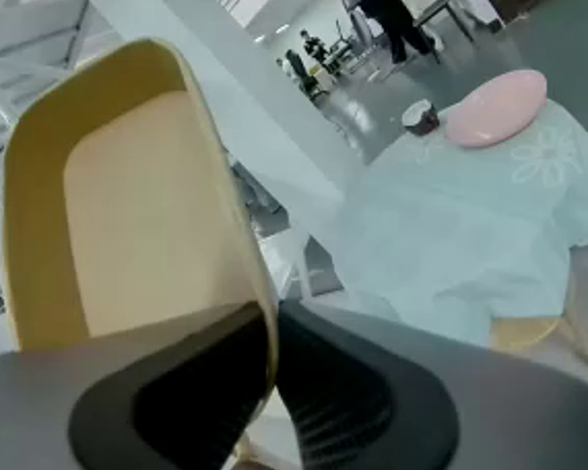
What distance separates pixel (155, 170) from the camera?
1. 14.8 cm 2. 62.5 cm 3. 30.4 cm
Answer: 1.
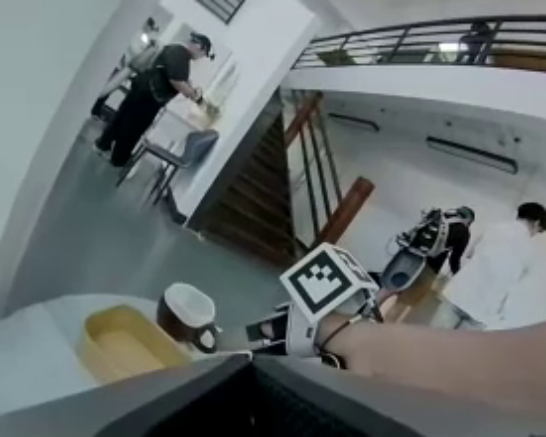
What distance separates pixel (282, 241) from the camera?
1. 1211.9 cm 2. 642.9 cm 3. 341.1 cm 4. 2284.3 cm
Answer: 3.
